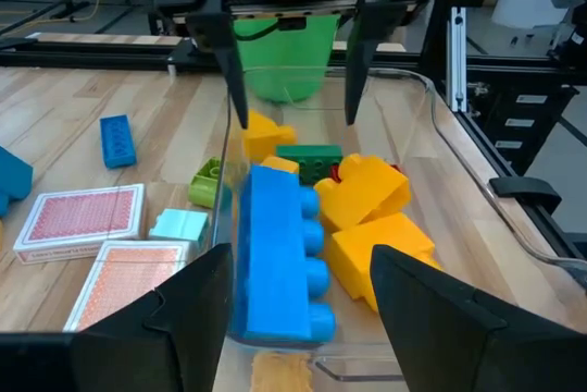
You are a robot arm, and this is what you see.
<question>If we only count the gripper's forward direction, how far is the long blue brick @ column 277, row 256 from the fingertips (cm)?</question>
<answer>Along the gripper's pointing direction, the long blue brick @ column 277, row 256 lies ahead of the fingertips by 10.1 cm.</answer>
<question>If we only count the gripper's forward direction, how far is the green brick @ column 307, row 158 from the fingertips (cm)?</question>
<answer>Along the gripper's pointing direction, the green brick @ column 307, row 158 lies ahead of the fingertips by 22.3 cm.</answer>
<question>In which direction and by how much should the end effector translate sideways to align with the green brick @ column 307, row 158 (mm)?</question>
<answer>The lateral offset of the green brick @ column 307, row 158 from the gripper fingertips is 20 mm to the right.</answer>
